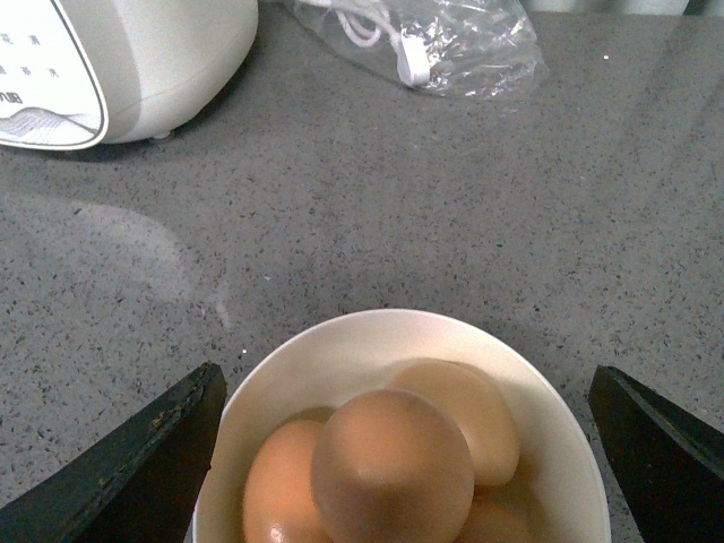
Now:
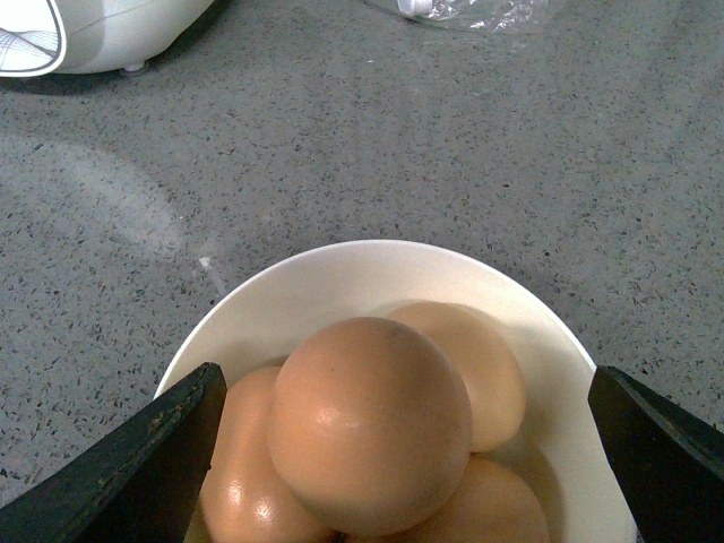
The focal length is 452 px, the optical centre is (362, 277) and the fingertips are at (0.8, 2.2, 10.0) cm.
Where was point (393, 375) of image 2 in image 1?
[410, 439]
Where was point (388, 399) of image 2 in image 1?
[409, 463]
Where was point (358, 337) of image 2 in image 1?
[383, 410]
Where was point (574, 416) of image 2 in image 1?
[561, 463]
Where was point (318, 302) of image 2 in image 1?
[336, 362]
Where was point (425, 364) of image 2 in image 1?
[438, 432]
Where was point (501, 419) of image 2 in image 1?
[498, 466]
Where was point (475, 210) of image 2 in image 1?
[473, 269]
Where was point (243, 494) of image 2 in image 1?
[283, 534]
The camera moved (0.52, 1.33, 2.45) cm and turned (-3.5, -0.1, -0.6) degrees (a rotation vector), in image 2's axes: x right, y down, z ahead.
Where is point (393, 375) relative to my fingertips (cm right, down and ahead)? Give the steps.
Match in image 1: (410, 439)
Lens distortion: small
Corrected for the turn = (410, 439) rotated by (3.5, 0.1, 0.6) degrees = (408, 409)
Shift in y = 409 - 375 = 34 px
Pixels from centre = 409 - 277 = 132 px
Depth = (focal length * move down - pixels from centre * move ahead) / shift = (452 * 1.33 - 132 * 2.45) / 34 = (601.16 - 323.4) / 34 = 277.76 / 34 = 8.2 cm
Right of the camera = (x - centre x) * depth / focal length = (393 - 362) * 8.2 / 452 = 0.6 cm
Down from the camera = (y - centre y) * depth / focal length = (375 - 277) * 8.2 / 452 = 1.8 cm
From the fingertips = (right, down, depth) - fingertips = (0.6, 1.8, 8.2) - (0.8, 2.2, 10.0) = (-0.2, -0.4, -1.8) cm
Between the fingers? maybe
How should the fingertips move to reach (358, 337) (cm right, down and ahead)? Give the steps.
Match in image 1: (383, 410)
Lens distortion: small
Corrected for the turn = (383, 410) rotated by (3.5, 0.1, 0.6) degrees = (382, 381)
Shift in y = 381 - 337 = 44 px
Pixels from centre = 381 - 277 = 104 px
Depth = (focal length * move down - pixels from centre * move ahead) / shift = (452 * 1.33 - 104 * 2.45) / 44 = (601.16 - 254.8) / 44 = 346.36 / 44 = 7.9 cm
Right of the camera = (x - centre x) * depth / focal length = (358 - 362) * 7.9 / 452 = -0.1 cm
Down from the camera = (y - centre y) * depth / focal length = (337 - 277) * 7.9 / 452 = 1.0 cm
From the fingertips = (right, down, depth) - fingertips = (-0.1, 1.0, 7.9) - (0.8, 2.2, 10.0) = (-0.9, -1.2, -2.1) cm
Between the fingers? no
